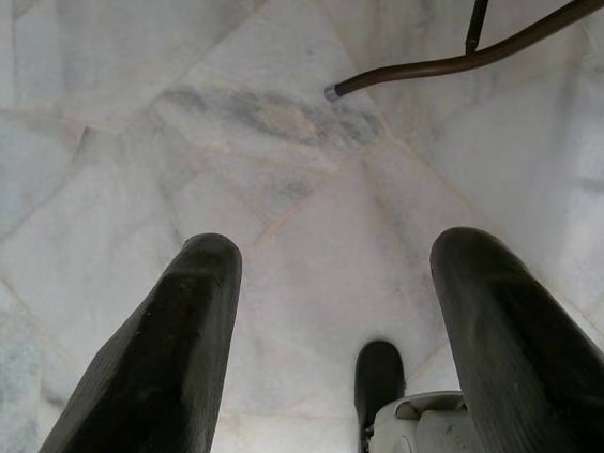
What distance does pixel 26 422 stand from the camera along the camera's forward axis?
2.232 feet

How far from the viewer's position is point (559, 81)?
2.247ft

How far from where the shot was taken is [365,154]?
692 millimetres

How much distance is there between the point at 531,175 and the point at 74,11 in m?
0.867

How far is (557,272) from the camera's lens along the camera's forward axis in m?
0.639

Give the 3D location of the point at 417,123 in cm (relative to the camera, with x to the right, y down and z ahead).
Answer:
(18.4, -16.4, 69.2)

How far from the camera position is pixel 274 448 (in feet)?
2.080

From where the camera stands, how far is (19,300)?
717 mm

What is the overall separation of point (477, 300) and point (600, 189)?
0.717 m

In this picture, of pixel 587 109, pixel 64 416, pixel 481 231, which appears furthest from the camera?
pixel 587 109

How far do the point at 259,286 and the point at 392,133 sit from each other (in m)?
0.320

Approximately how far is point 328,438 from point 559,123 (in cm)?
59.6

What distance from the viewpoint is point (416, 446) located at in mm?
293

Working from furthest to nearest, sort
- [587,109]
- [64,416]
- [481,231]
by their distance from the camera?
[587,109], [481,231], [64,416]

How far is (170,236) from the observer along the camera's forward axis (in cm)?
70.6

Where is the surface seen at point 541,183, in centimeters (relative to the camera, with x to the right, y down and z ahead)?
(36.8, -6.6, 66.0)

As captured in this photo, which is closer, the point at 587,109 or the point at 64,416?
the point at 64,416

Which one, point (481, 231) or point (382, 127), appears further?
point (382, 127)

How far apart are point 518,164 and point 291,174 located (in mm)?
354

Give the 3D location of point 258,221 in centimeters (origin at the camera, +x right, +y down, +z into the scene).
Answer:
(-6.9, -0.9, 69.2)

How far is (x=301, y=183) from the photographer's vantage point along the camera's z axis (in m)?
0.695

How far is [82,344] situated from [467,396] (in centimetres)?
73.1

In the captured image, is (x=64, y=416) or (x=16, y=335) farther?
(x=16, y=335)
